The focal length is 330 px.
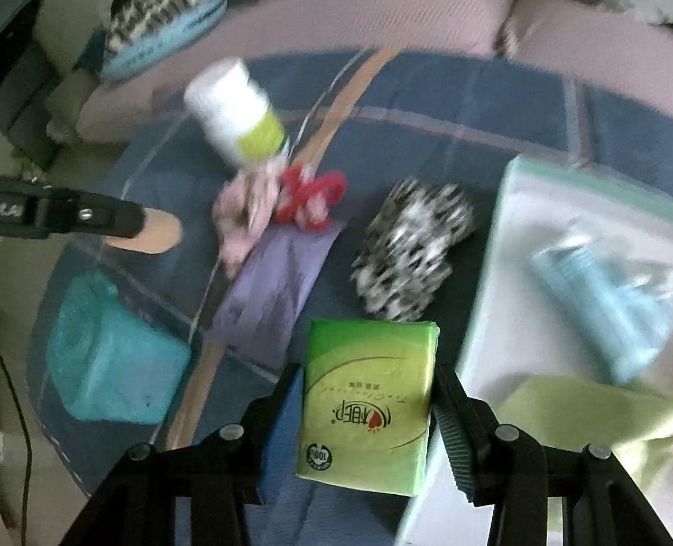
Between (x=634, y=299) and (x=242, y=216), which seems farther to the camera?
(x=242, y=216)

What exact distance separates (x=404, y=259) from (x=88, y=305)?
7.28 inches

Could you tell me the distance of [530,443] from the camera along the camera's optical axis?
6.2 centimetres

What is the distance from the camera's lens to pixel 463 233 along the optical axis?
0.171 m

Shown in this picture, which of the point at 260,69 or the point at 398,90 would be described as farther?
the point at 260,69

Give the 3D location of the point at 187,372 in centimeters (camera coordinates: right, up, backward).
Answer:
(-10.6, -6.9, -20.6)

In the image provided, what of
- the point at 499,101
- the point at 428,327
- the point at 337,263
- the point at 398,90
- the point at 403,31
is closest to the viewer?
the point at 428,327

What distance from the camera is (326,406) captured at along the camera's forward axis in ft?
0.342

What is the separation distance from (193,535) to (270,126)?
269 mm

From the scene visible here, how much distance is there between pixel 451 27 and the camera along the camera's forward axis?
1.124ft

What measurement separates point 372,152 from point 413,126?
1.60 inches

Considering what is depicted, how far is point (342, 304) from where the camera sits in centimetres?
19.1

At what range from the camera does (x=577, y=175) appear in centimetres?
14.9

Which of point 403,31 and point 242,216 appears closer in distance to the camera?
point 242,216

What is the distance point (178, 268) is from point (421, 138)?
0.717 ft

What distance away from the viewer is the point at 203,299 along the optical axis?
0.227 meters

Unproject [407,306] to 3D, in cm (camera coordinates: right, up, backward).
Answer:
(3.6, -1.7, -16.3)

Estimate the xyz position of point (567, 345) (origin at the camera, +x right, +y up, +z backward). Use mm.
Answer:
(123, -38, -139)

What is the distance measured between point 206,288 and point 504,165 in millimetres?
234

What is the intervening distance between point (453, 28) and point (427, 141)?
0.956 feet

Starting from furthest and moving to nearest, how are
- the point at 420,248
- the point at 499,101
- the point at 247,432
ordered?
the point at 499,101
the point at 420,248
the point at 247,432

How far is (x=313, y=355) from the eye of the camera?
0.112m

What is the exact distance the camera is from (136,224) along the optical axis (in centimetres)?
14.2
